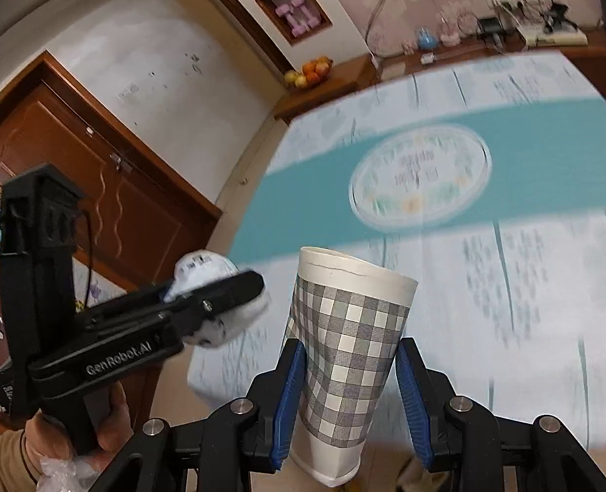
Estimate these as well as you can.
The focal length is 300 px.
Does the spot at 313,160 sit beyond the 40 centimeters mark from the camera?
Yes.
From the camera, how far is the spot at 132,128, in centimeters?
About 196.9 centimeters.
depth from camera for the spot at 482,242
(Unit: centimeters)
About 26.0 centimeters.
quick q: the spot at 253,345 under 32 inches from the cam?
Yes.
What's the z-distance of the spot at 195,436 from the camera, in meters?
About 0.074 meters.
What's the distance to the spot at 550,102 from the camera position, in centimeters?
About 31.2 centimeters.
